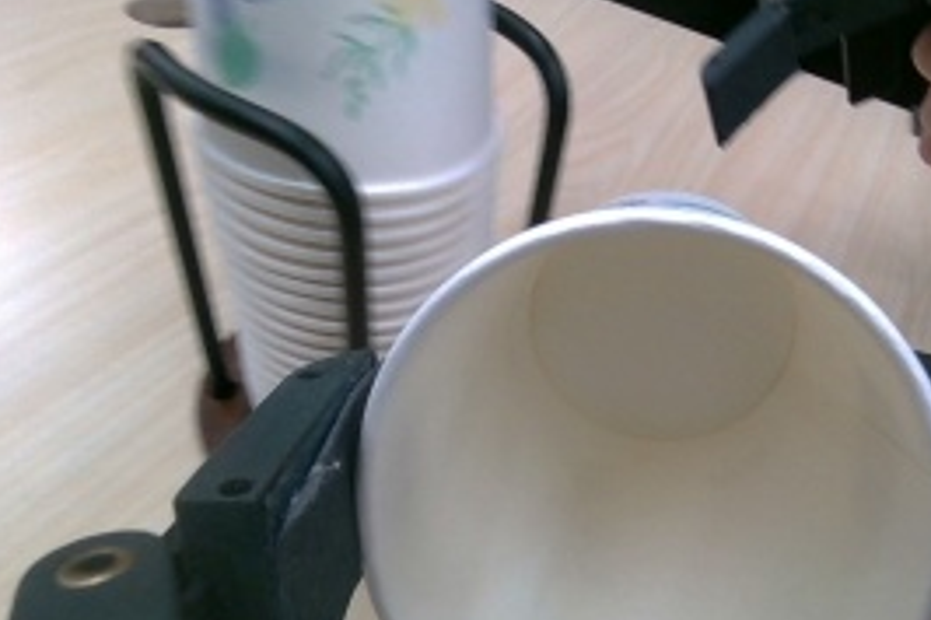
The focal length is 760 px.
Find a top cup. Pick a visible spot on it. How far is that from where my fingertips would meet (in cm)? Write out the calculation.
Where the fingertips would meet: at (618, 401), depth ≈ 11.4 cm
Top cup: at (344, 12), depth ≈ 13.9 cm
Ahead = object depth - fingertip depth = 13.9 - 11.4 = 2.5 cm
Right of the fingertips ≈ -4.8 cm
Down from the fingertips ≈ -7.0 cm
Straight-line distance = √(ahead² + right² + down²) = √(2.5² + (-4.8)² + (-7.0)²) = 8.8 cm
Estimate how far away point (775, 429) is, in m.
0.11
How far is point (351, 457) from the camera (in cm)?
7.9
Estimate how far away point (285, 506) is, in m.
0.07
